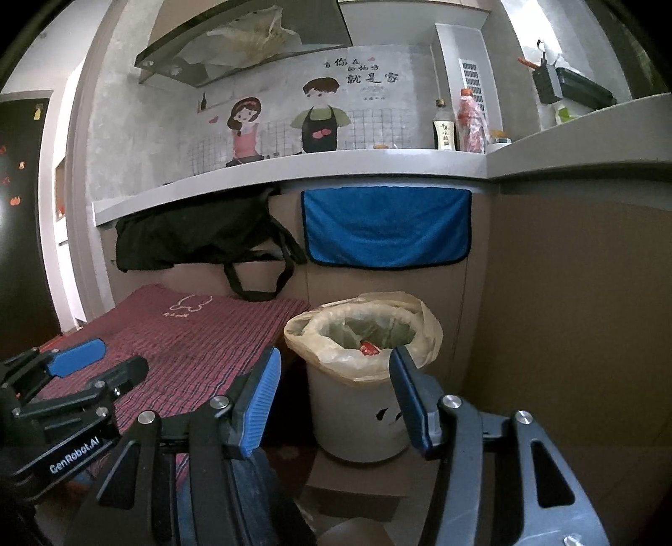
Question: Does the blue cloth at x=374, y=226 stretch wider than 0.3 metres?
A. No B. Yes
Answer: A. No

Question: The trash bag at x=348, y=338 and the blue cloth at x=374, y=226: distance?
A. 0.512 metres B. 0.242 metres
Answer: B. 0.242 metres

Question: How far off is the blue cloth at x=374, y=226 from whoever took this picture?
A. 0.521 metres B. 0.279 metres
Answer: A. 0.521 metres

Question: depth from camera for the trash bag at x=348, y=338
A. 0.139 metres B. 0.547 metres C. 0.070 metres D. 0.276 metres
Answer: B. 0.547 metres

